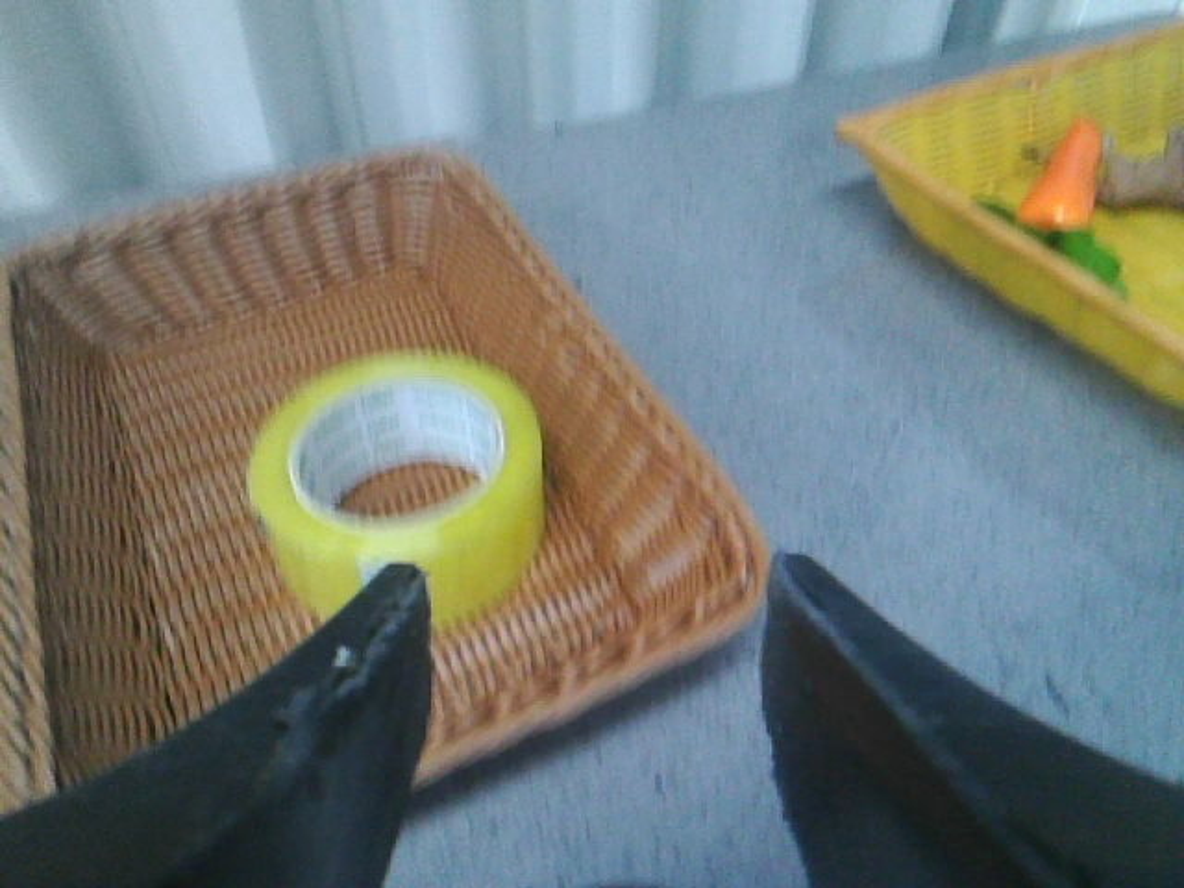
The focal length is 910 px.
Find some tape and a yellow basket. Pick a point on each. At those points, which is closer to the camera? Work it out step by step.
Tape: pixel (389, 411), depth: about 37.4 cm
Yellow basket: pixel (951, 147), depth: about 54.4 cm
Comparison: 37.4 < 54.4
Closer: tape
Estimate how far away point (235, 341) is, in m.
0.456
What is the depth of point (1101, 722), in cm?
33.9
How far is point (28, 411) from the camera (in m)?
0.362
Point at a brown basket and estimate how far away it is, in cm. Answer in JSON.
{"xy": [161, 328], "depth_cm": 46.1}
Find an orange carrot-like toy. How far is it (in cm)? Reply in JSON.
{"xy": [1059, 204], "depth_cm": 50.8}
